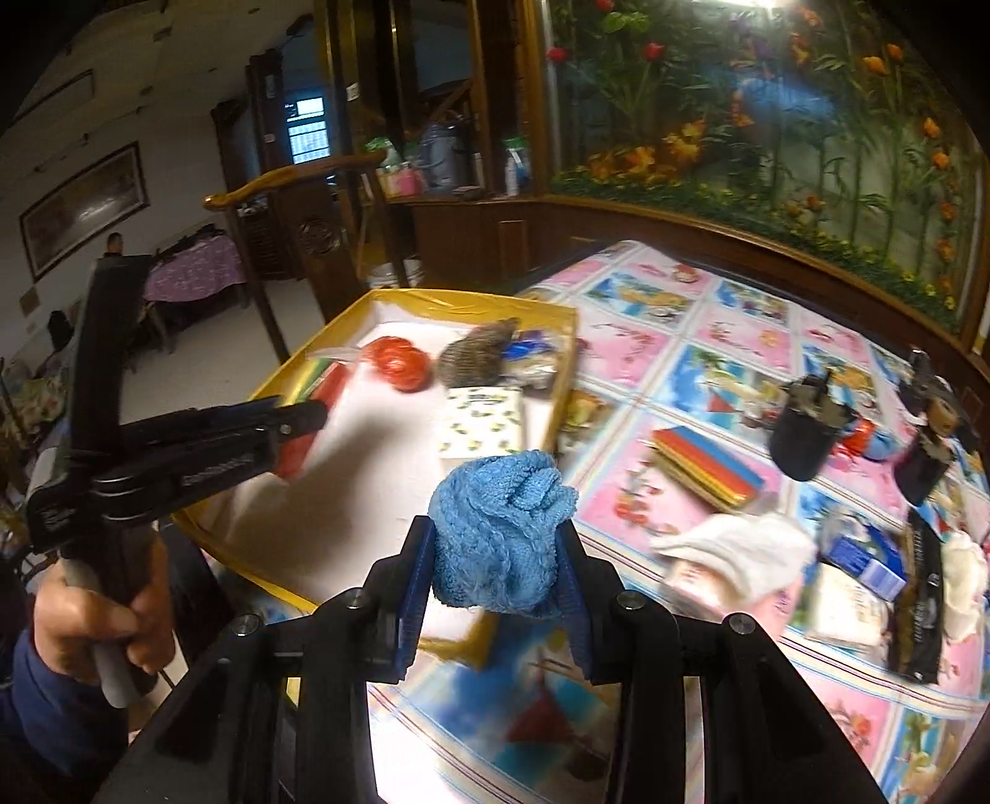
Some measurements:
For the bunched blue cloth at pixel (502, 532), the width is 4 cm.
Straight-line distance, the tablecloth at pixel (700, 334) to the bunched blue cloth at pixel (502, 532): 41 cm.
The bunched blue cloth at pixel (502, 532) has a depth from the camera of 10 cm.
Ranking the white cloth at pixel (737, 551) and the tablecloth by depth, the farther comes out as the tablecloth.
